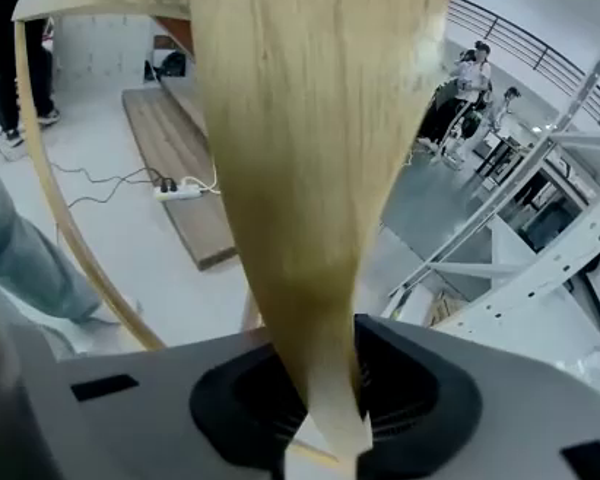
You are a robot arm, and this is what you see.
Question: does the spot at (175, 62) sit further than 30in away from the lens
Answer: Yes

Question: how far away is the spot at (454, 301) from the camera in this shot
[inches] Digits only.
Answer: 30.5

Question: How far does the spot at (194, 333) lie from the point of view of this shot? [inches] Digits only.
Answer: 32.7

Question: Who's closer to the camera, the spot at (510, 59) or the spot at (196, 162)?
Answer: spot at (196, 162)

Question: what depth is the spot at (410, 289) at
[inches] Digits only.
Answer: 39.5

